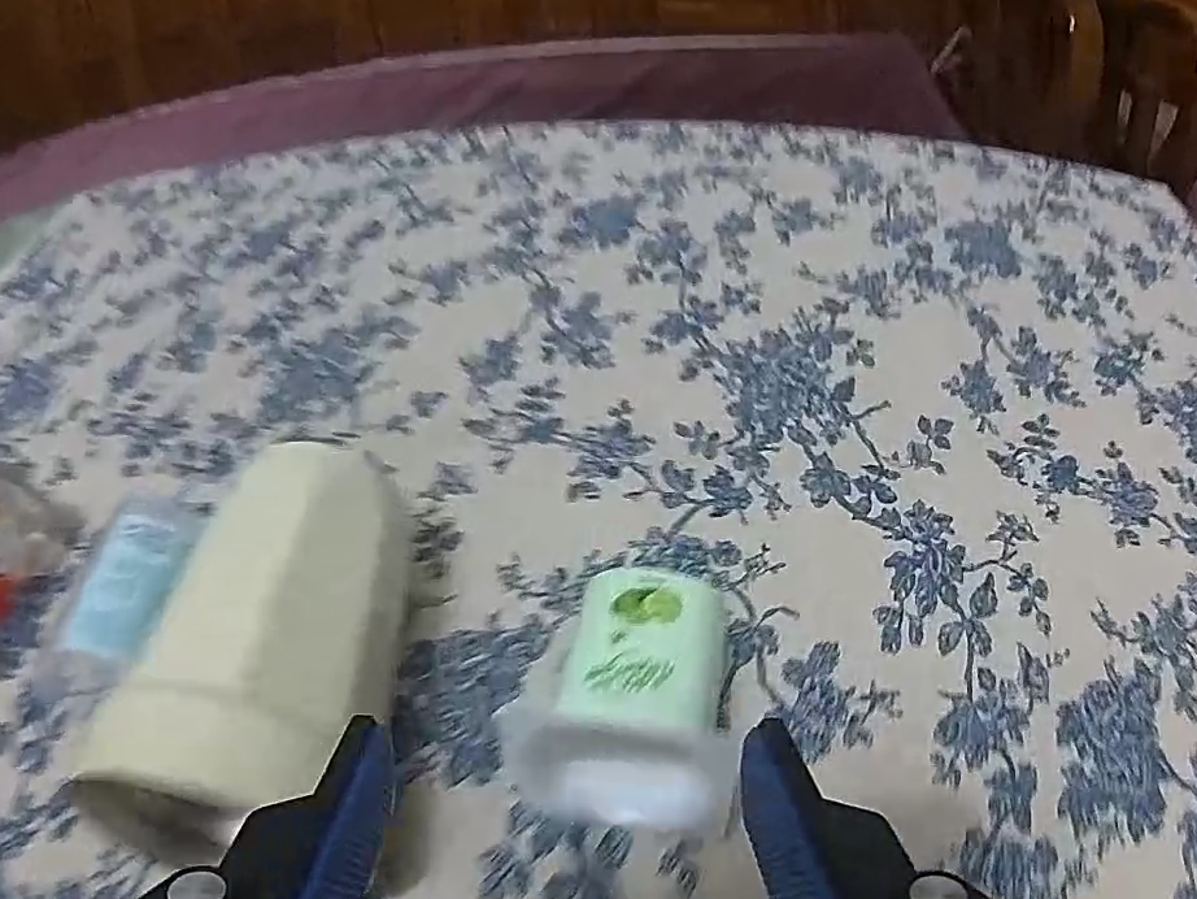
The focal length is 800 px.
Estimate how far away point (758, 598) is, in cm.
27.9
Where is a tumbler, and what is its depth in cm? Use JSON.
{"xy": [261, 659], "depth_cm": 19.4}
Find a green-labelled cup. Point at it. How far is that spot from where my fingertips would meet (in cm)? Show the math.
Where the fingertips would meet: at (573, 760), depth ≈ 12.9 cm
Green-labelled cup: at (638, 698), depth ≈ 20.4 cm
Forward = object depth - fingertip depth = 20.4 - 12.9 = 7.5 cm
Right of the fingertips ≈ 1.7 cm
Down from the fingertips ≈ 0.5 cm
Distance = sqrt(forward^2 + right^2 + down^2) = sqrt(7.5^2 + 1.7^2 + 0.5^2) = 7.7 cm
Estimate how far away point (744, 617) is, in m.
0.274
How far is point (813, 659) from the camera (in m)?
0.261
